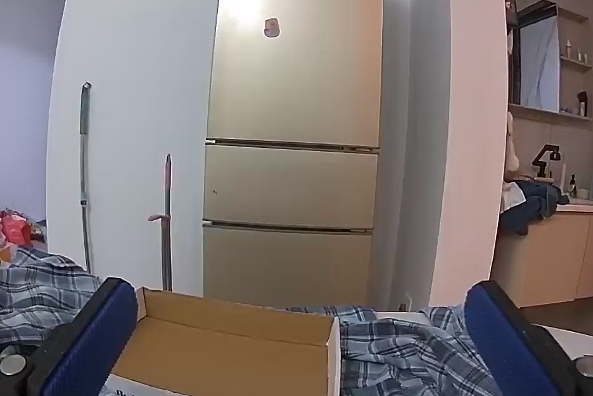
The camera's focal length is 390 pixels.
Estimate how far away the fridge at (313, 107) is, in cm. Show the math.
Actual size ≈ 51.3 cm
Edges: (209, 102), (379, 111)
Size in pixels = √((379 − 209)² + (111 − 102)²) = 170 px
Depth = focal length × actual size / size in pixels = 390 × 51.3 / 170 = 117.7 cm
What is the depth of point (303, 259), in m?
1.154
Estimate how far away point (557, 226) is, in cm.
123.7
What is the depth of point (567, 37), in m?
1.636
